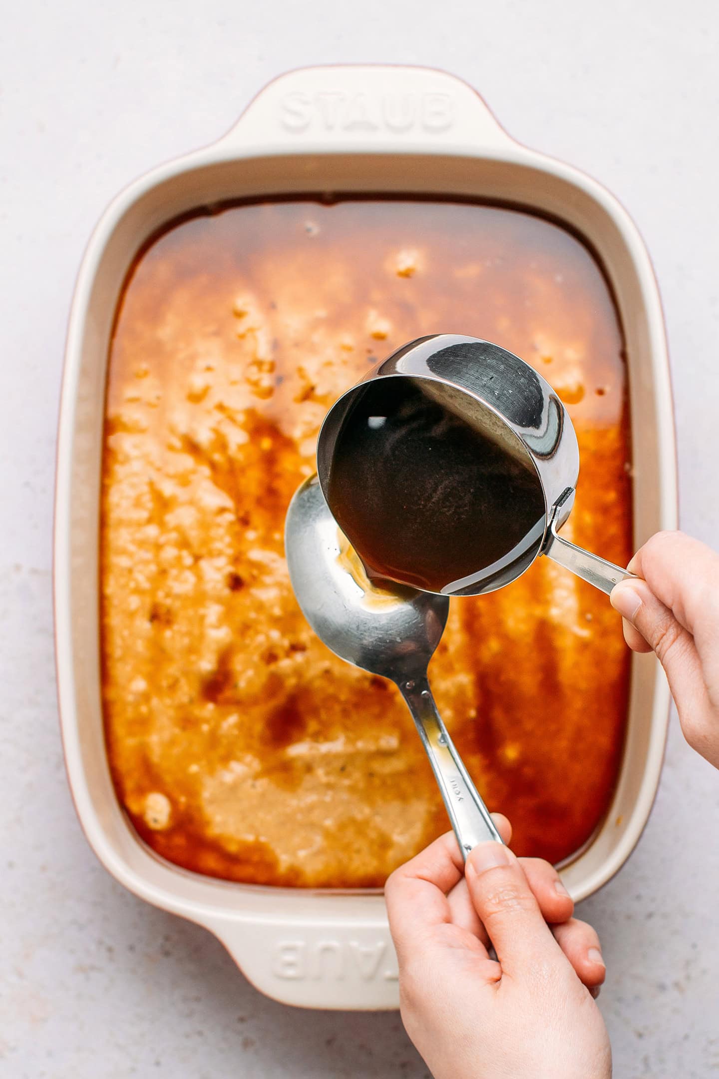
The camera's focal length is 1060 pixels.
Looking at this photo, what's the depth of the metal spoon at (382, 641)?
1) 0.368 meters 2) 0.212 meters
1
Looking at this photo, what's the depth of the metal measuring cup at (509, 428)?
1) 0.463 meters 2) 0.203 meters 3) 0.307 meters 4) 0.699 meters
3
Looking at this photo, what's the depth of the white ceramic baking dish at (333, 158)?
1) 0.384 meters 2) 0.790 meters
1
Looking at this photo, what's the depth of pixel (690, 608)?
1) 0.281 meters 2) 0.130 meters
1
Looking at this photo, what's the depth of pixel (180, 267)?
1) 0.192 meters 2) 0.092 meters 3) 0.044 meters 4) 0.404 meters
4
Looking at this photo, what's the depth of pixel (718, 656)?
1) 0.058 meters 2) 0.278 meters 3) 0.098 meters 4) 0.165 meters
2
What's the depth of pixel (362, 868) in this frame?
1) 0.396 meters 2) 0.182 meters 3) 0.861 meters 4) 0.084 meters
1
